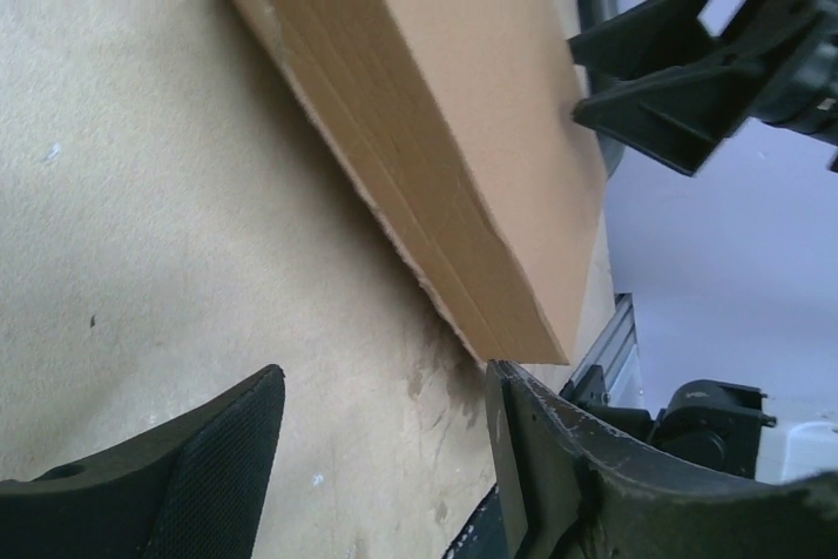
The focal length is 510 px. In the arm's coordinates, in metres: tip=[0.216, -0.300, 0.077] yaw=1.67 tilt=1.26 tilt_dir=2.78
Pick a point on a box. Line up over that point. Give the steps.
Box: pixel (433, 81)
Going straight down, the gripper lands at: (243, 368)
Offset right in the image ≈ 0.023 m
Offset up in the image ≈ 0.103 m
Image right, in the arm's axes = (cos(yaw), sin(yaw)) = (cos(1.67), sin(1.67)) = (-0.099, 0.995)
Image up, in the arm's axes = (-sin(yaw), cos(yaw)) = (-0.995, -0.099)
Move = offset right × image right + offset up × image up = 0.023 × (-0.099, 0.995) + 0.103 × (-0.995, -0.099) = (-0.105, 0.013) m
Target = tip + move = (0.216, -0.300) + (-0.105, 0.013) = (0.111, -0.287) m
Length of the move = √((-0.105)² + 0.013²) = 0.106 m
Lined up before moving (within 0.02 m)? 0.106 ≥ 0.02, so no
